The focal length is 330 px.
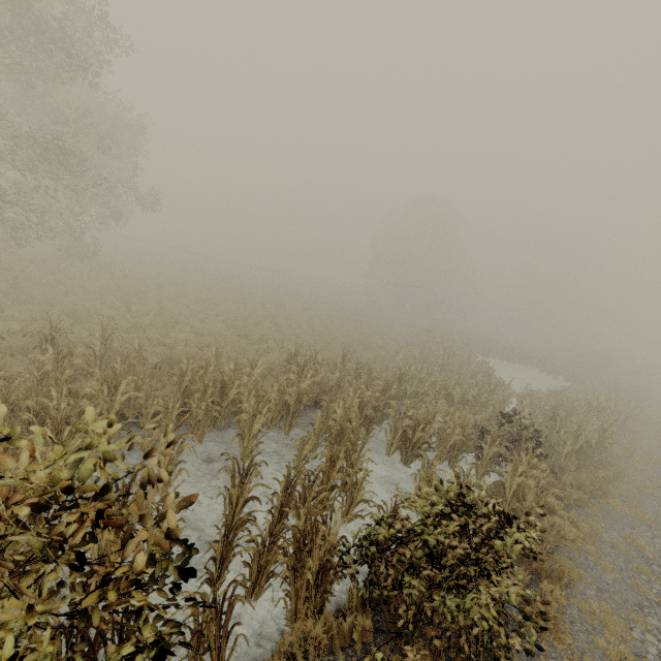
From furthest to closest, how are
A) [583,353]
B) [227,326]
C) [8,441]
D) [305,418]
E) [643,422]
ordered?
1. [583,353]
2. [643,422]
3. [227,326]
4. [305,418]
5. [8,441]

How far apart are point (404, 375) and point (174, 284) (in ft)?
57.0

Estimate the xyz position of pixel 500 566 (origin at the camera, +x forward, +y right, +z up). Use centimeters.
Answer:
(455, 234, -325)

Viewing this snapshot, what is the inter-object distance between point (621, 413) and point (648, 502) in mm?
9343

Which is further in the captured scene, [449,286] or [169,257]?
[449,286]

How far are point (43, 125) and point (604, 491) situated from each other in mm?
25983

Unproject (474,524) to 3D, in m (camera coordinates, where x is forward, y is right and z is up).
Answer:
(4.09, 1.78, -2.39)

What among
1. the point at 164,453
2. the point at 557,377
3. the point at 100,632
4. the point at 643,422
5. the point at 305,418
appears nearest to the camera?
the point at 164,453

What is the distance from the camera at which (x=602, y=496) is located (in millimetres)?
10914

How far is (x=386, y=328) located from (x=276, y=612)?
26346mm

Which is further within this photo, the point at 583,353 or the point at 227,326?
the point at 583,353

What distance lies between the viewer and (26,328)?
10.5 m

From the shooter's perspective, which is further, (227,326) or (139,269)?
(139,269)

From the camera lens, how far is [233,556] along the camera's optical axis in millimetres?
5105

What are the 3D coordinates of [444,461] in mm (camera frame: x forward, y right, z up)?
(10383, 3585, -4104)

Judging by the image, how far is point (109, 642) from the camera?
13.7 feet

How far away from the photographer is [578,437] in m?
12.4

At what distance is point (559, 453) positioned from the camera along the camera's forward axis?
1180 cm

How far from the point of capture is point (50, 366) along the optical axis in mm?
7078

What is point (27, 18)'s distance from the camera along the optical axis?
10547 millimetres
